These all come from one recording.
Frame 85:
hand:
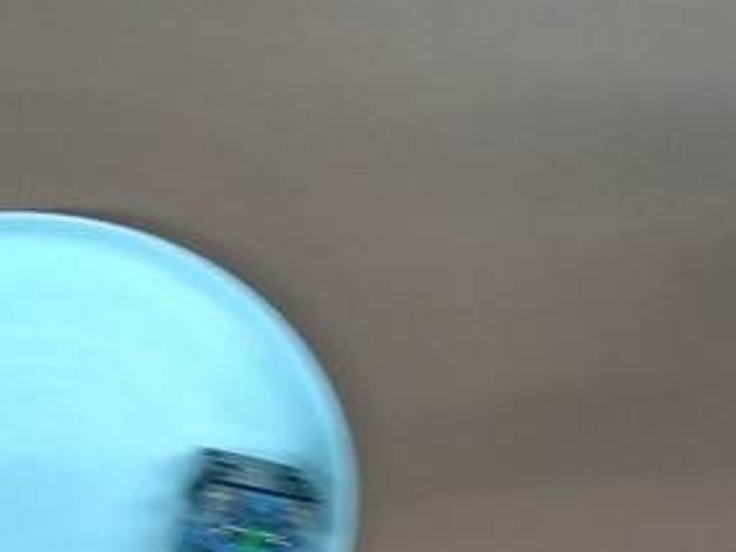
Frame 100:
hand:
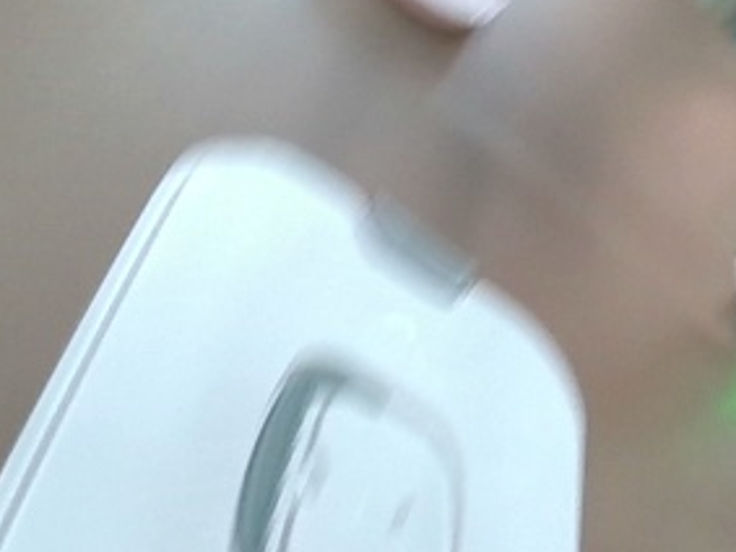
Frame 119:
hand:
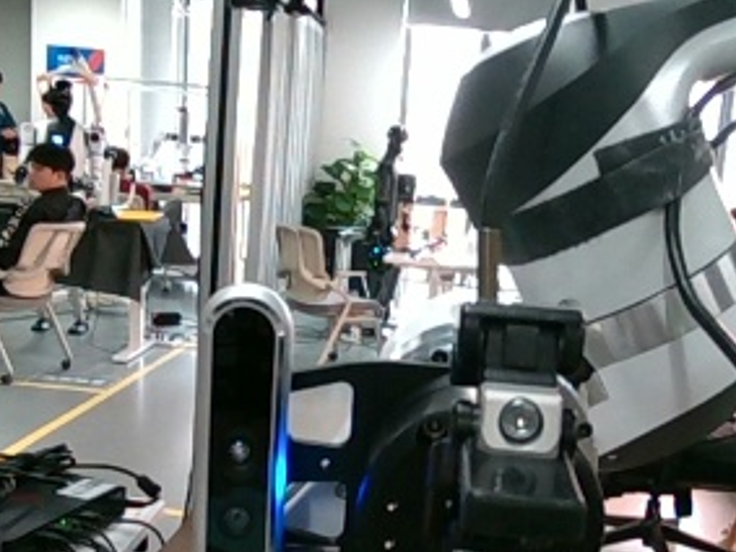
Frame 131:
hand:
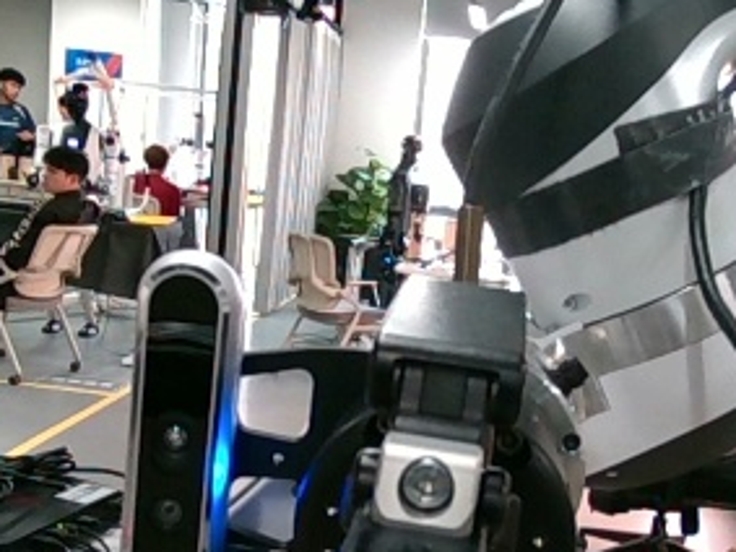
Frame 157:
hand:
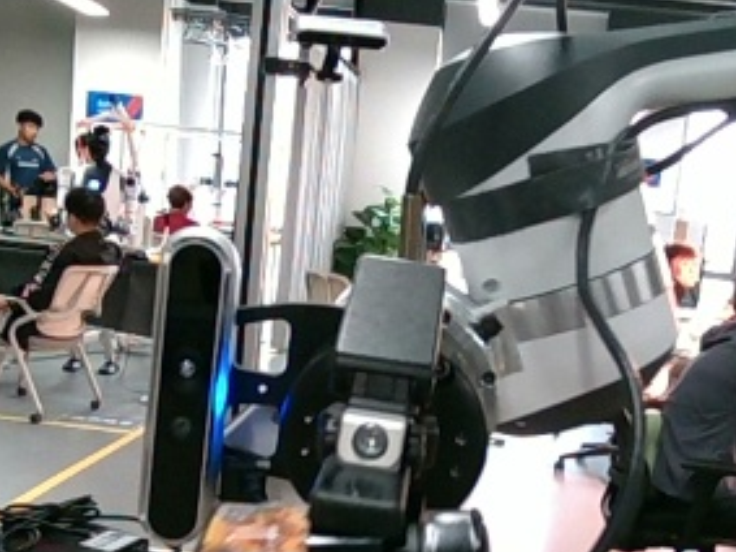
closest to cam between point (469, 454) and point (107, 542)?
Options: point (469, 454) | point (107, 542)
point (469, 454)
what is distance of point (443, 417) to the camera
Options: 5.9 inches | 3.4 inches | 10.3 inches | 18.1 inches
18.1 inches
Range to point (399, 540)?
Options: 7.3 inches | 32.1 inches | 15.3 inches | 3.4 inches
15.3 inches
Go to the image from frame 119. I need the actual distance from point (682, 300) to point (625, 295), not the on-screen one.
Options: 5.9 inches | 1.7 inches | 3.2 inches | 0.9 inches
0.9 inches
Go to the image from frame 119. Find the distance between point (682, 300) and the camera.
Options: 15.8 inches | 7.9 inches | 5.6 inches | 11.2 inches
15.8 inches
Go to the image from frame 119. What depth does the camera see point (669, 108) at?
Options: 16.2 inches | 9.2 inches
16.2 inches
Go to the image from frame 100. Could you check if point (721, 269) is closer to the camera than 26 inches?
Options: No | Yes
No
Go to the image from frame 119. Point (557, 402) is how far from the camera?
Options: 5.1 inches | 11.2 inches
11.2 inches
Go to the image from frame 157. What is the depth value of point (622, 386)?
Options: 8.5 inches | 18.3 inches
18.3 inches
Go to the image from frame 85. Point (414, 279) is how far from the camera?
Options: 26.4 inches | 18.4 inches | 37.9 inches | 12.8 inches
12.8 inches
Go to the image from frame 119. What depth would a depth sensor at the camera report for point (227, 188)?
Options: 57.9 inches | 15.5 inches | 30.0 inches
57.9 inches
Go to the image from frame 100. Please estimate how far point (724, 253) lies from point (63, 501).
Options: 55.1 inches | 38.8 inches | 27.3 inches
38.8 inches
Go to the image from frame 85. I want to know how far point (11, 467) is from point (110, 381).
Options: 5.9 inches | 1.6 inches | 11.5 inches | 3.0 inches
1.6 inches
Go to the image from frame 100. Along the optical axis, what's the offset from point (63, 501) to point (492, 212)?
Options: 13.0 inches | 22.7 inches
22.7 inches
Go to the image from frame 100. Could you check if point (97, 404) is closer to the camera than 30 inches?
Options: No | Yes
Yes
